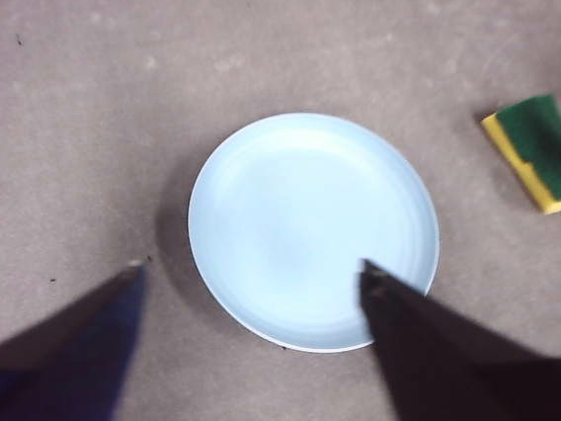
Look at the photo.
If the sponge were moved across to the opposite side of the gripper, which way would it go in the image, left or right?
left

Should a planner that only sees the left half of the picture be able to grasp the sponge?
no

